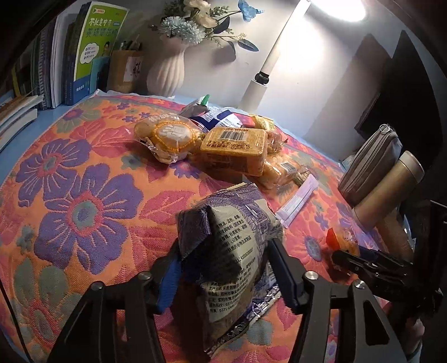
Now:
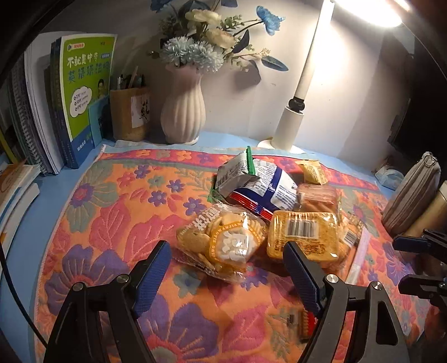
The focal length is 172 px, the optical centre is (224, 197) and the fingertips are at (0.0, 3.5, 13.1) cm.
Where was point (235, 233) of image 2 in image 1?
[176, 126]
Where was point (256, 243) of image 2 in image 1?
[191, 137]
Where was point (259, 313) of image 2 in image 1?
[184, 196]
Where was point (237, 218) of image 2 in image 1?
[181, 120]
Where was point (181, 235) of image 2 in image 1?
[137, 127]
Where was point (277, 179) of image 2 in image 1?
[224, 115]
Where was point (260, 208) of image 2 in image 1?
[206, 130]
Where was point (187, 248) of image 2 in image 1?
[138, 135]
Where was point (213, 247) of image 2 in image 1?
[156, 128]
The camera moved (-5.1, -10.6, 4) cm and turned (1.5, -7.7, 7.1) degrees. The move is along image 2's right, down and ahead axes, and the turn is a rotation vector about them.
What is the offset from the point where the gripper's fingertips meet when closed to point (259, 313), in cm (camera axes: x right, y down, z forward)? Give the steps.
Match in image 1: (184, 196)
Lens distortion: too large to triangulate
Depth by eye ≈ 13.7 cm
Right of the camera ≈ 3.4 cm
Down from the camera ≈ 11.3 cm
From the fingertips = (right, down, depth) - fingertips = (3.4, 11.3, 13.7) - (0.0, 3.5, 13.1) = (3.4, 7.8, 0.6) cm
Between the fingers? no
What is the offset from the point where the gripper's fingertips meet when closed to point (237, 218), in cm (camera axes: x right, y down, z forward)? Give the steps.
Match in image 1: (181, 120)
Lens distortion: too large to triangulate
Depth by eye ≈ 16.7 cm
Right of the camera = (x - centre x) · depth / focal length = (237 - 224) · 16.7 / 172 = 1.3 cm
Down from the camera = (y - centre y) · depth / focal length = (218 - 197) · 16.7 / 172 = 2.0 cm
From the fingertips = (right, down, depth) - fingertips = (1.3, 2.0, 16.7) - (0.0, 3.5, 13.1) = (1.3, -1.5, 3.6) cm
Between the fingers? no
